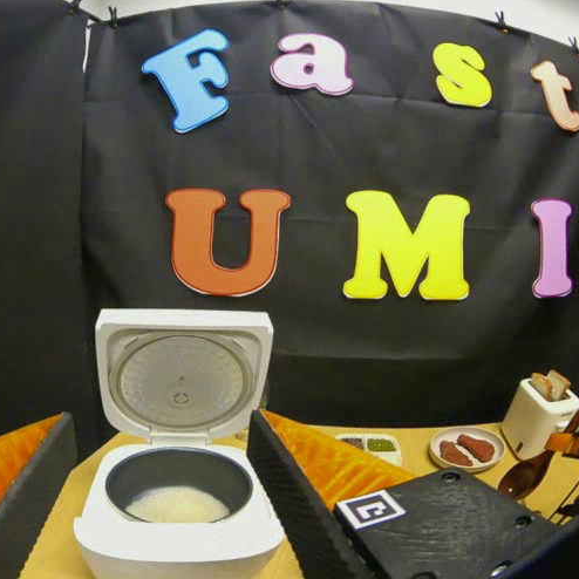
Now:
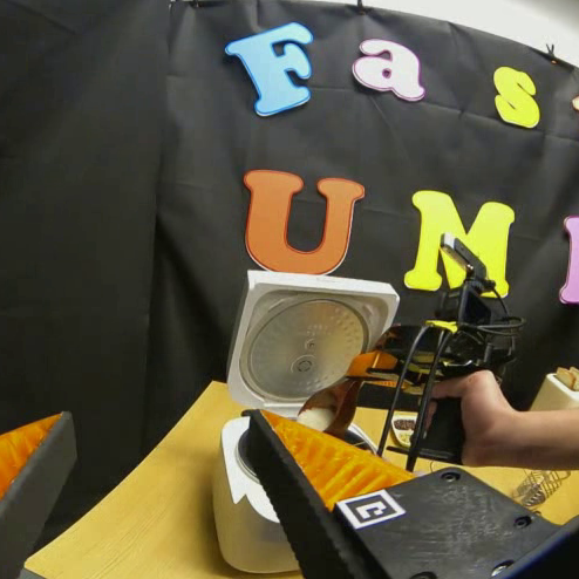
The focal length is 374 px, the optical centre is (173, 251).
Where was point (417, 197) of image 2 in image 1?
[352, 199]
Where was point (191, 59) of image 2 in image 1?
[110, 82]
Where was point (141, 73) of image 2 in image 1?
[56, 104]
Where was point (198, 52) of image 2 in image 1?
[117, 73]
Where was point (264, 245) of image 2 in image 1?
[190, 266]
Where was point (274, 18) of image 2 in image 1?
[189, 27]
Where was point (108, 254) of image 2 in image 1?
[37, 287]
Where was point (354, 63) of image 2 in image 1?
[273, 63]
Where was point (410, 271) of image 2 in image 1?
[350, 280]
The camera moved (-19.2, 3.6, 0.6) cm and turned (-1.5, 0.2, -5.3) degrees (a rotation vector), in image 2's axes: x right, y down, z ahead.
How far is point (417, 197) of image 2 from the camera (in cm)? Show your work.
Match in image 1: (352, 199)
Lens distortion: too large to triangulate
Estimated depth: about 80.0 cm
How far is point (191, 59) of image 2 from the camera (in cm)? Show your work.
Match in image 1: (110, 82)
Lens distortion: too large to triangulate
Estimated depth: about 97.5 cm
